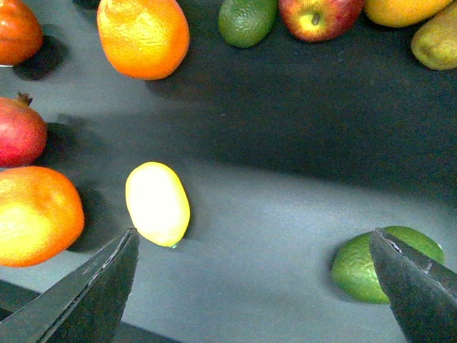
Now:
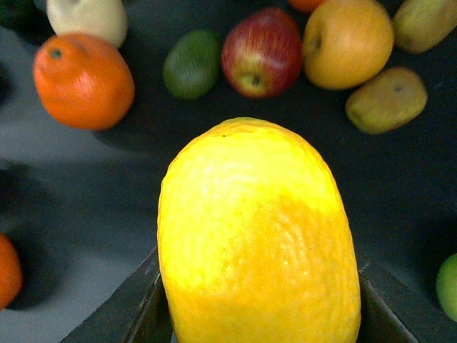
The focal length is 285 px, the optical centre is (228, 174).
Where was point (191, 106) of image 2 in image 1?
[244, 54]
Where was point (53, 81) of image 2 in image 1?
[116, 21]
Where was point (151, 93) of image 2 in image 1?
[203, 44]
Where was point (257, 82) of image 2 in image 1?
[317, 19]
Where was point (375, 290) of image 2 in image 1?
on the gripper
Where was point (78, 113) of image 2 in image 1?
[138, 56]
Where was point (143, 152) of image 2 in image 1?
[196, 101]
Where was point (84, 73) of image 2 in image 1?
[146, 13]
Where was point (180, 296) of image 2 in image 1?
moved
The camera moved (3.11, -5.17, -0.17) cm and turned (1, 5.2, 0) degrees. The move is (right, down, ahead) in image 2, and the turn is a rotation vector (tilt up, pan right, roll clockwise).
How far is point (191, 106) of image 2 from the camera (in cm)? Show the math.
In image 1: (244, 54)
Lens distortion: small
Corrected for the turn = (244, 54) rotated by (-1, -5.2, 0) degrees = (218, 60)
Shift in y = 60 − 106 = -46 px
Pixels from centre = 60 − 174 = -114 px
Depth = (focal length × move down − pixels from centre × move ahead) ÷ shift = (285 × (-5.17) − (-114) × (-0.17)) ÷ (-46) = (-1473.45 − 19.38) ÷ (-46) = -1492.83 ÷ (-46) = 32.5 cm
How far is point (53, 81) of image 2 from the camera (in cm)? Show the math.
In image 1: (116, 21)
Lens distortion: small
Corrected for the turn = (116, 21) rotated by (-1, -5.2, 0) degrees = (86, 21)
Shift in y = 21 − 81 = -60 px
Pixels from centre = 21 − 174 = -153 px
Depth = (focal length × move down − pixels from centre × move ahead) ÷ shift = (285 × (-5.17) − (-153) × (-0.17)) ÷ (-60) = (-1473.45 − 26.01) ÷ (-60) = -1499.46 ÷ (-60) = 25.0 cm
